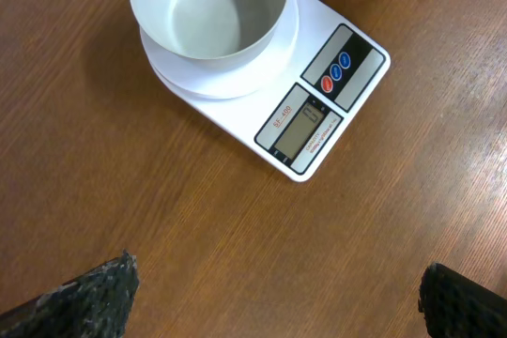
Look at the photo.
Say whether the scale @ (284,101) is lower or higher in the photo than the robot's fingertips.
In the photo, the scale @ (284,101) appears higher than the robot's fingertips.

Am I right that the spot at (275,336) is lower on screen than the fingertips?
Yes.

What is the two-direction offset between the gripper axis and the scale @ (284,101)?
1 millimeter right and 5 millimeters up.

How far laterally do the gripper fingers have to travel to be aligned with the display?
14 millimeters right.

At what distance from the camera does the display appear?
279 millimeters.

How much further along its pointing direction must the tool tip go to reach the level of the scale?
207 millimeters.

